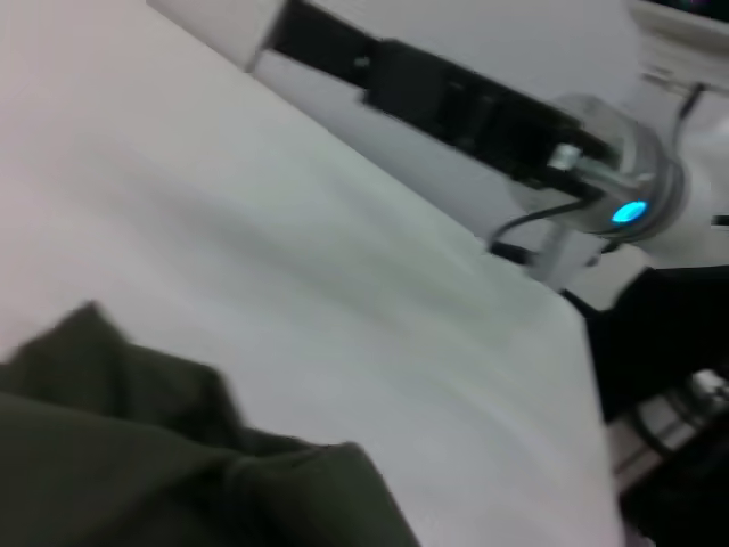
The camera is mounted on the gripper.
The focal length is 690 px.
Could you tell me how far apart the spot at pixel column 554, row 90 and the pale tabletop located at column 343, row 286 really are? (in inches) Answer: 11.6 in.
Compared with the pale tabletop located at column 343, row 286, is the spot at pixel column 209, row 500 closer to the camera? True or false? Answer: True.
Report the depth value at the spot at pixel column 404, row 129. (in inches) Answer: 25.8 in.
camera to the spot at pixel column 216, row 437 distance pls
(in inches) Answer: 11.3 in.
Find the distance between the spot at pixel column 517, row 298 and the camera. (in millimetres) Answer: 611 mm.
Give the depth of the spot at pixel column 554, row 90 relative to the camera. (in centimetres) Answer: 61.5 cm.
